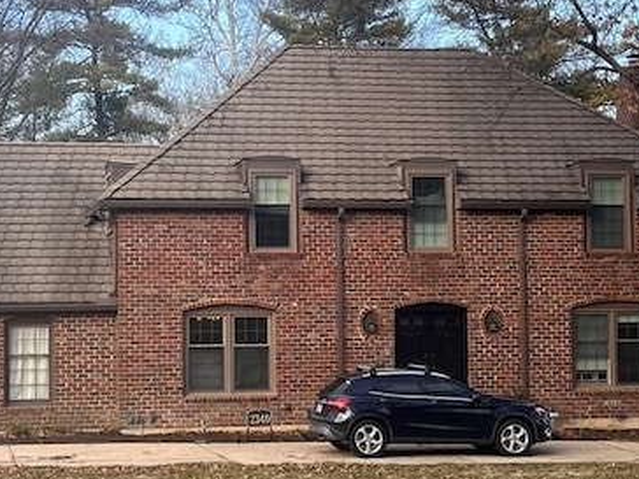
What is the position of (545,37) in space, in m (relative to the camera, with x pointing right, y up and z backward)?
(3.82, 3.43, -20.56)

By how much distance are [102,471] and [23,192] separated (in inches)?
393

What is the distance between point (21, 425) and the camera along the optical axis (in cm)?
2184

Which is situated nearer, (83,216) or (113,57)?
(83,216)

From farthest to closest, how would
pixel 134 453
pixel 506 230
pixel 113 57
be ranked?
pixel 113 57
pixel 506 230
pixel 134 453

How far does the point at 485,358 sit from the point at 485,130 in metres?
4.77

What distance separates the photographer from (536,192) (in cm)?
2391

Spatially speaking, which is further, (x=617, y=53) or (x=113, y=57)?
(x=113, y=57)

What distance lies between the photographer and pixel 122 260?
22.4 metres

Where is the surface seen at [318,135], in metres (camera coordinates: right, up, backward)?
(-0.02, 2.06, -23.88)

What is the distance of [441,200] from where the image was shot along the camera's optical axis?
23727 millimetres

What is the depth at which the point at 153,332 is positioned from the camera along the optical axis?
2238cm

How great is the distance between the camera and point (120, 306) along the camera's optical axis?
22.3 meters

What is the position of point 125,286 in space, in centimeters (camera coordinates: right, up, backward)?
(-362, -88, -2229)

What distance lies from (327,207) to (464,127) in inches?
149

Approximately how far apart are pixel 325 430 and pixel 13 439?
600 cm

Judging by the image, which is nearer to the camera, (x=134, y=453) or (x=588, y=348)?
(x=134, y=453)

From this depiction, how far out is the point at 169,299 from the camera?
22529 millimetres

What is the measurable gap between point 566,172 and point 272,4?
19.1 meters

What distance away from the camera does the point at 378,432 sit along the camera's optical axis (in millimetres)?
18994

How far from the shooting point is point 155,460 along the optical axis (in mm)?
17979

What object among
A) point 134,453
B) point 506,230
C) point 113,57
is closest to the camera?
point 134,453

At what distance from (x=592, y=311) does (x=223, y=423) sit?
7.73 meters
